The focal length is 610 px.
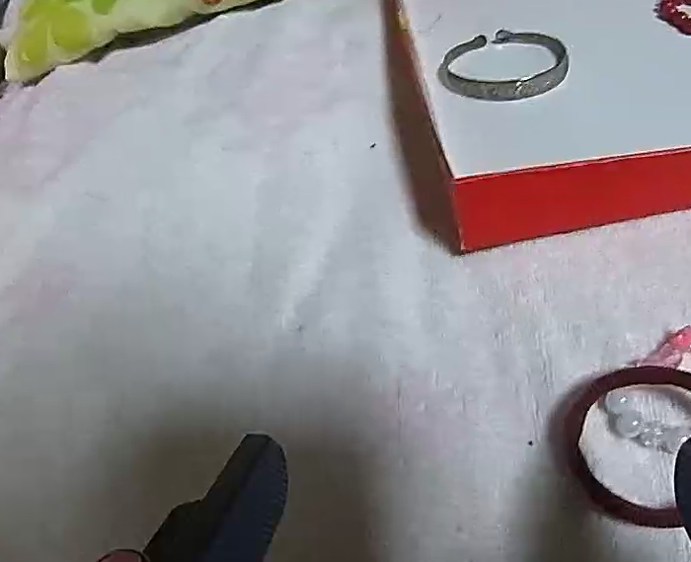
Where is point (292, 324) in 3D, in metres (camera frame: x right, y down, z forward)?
(-0.019, 0.015, 0.210)

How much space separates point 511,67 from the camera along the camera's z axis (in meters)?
0.277

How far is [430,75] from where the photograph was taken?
0.288 m

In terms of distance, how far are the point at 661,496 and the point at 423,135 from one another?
185 mm

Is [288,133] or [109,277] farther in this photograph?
[288,133]

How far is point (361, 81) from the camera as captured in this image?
0.311 meters

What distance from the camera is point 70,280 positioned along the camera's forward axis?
25.8 cm

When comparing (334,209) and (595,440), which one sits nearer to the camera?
(595,440)

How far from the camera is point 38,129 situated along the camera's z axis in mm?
391

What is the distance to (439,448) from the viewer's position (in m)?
0.167

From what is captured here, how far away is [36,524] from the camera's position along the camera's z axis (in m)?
0.181

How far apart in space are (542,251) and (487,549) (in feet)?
0.348

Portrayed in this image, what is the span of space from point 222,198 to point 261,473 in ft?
0.604

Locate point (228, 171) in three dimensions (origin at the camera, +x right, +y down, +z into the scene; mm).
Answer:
(-56, -51, 280)

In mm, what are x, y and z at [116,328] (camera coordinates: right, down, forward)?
(-92, 18, 230)

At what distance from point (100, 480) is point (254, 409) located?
0.201 ft

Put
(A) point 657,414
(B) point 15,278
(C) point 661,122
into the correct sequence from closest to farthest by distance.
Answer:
(A) point 657,414 < (C) point 661,122 < (B) point 15,278

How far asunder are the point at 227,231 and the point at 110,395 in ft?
0.274

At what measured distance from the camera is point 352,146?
0.890ft

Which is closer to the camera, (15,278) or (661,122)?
(661,122)

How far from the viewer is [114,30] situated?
445 mm

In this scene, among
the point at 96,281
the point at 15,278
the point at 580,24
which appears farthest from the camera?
the point at 580,24

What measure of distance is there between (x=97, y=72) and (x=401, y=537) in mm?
425
